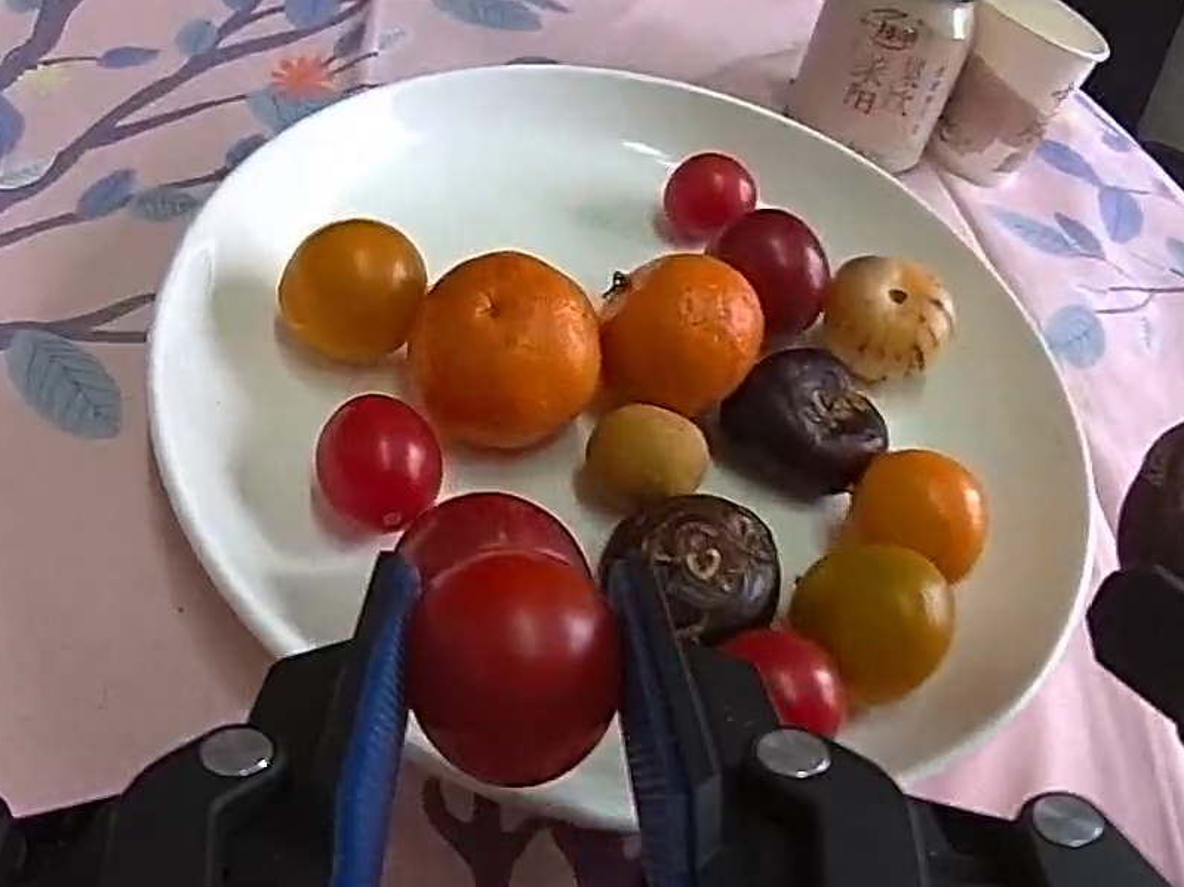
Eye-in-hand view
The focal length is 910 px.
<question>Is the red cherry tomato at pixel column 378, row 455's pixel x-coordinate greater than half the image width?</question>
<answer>no</answer>
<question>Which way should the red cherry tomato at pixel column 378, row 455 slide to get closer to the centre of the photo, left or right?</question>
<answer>right</answer>
